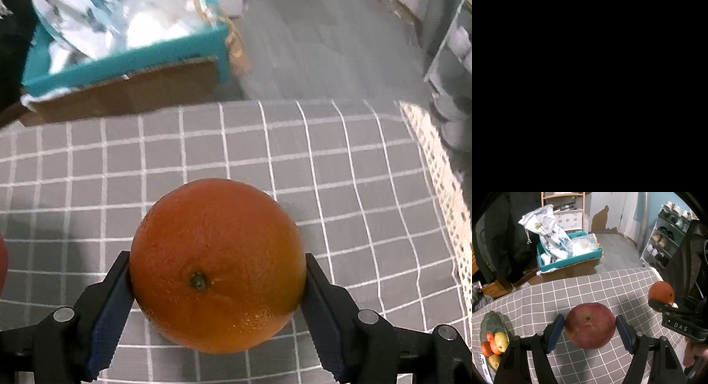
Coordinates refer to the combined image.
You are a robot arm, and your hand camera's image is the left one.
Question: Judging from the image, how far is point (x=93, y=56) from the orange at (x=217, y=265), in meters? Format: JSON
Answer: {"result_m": 0.472}

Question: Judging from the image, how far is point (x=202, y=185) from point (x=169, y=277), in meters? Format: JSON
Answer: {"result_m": 0.035}

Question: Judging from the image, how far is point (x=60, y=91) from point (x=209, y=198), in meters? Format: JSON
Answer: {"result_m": 0.432}

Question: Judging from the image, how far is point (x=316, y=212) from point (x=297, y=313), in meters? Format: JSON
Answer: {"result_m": 0.093}

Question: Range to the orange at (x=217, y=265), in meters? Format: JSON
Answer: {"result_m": 0.087}

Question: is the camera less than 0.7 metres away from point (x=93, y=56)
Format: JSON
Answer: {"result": true}

